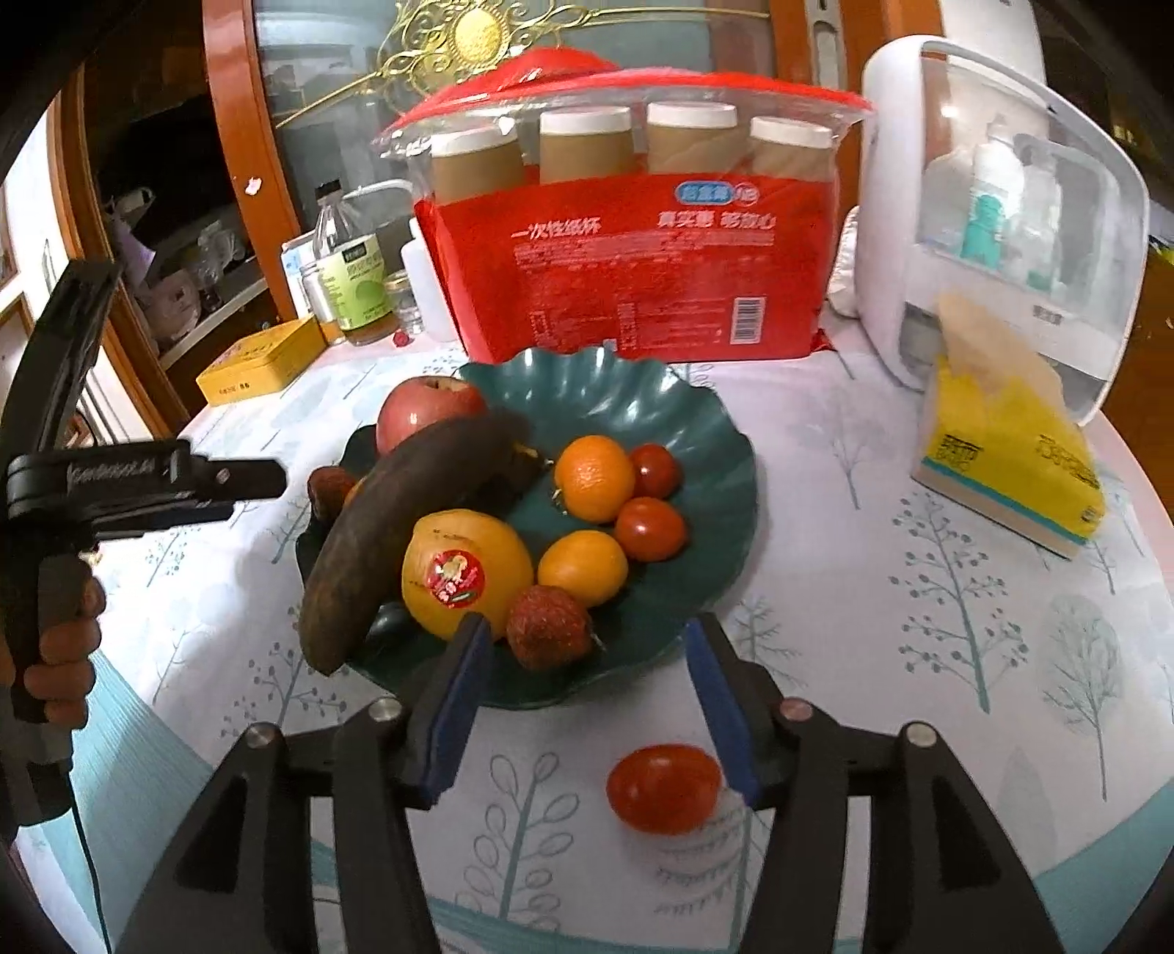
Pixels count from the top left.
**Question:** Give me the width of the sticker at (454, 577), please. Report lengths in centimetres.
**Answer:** 2.0 centimetres

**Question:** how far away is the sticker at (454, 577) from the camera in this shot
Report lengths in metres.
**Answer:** 0.150 metres

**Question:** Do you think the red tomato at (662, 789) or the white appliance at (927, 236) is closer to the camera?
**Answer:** the red tomato

